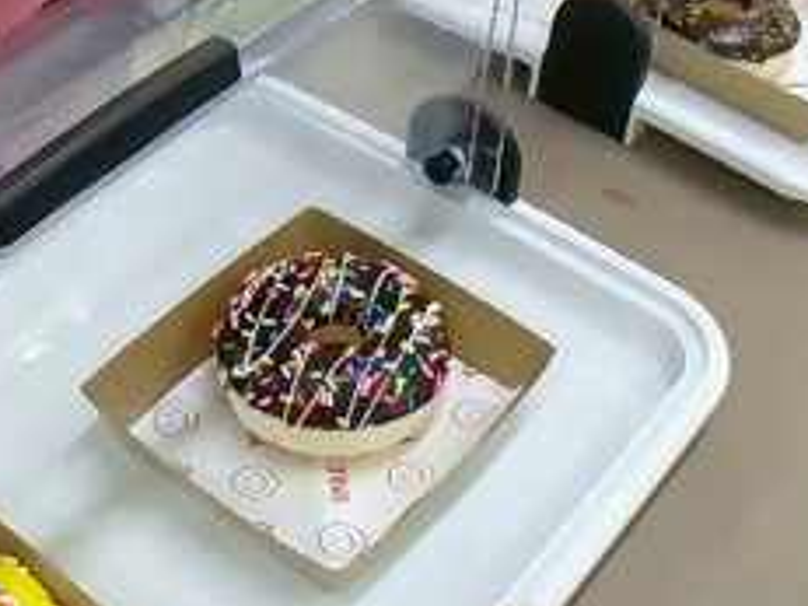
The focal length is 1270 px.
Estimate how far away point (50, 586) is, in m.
0.441
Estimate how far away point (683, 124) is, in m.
0.591
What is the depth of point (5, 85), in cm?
35.3
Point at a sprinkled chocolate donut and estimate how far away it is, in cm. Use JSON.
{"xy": [327, 338], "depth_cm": 48.7}
